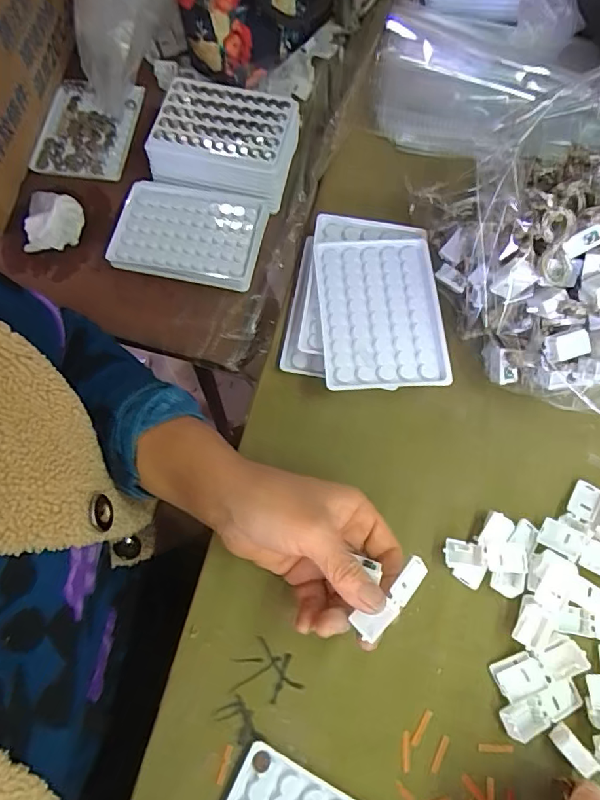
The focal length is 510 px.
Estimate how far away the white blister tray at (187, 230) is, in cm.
47.5
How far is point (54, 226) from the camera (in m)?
0.466
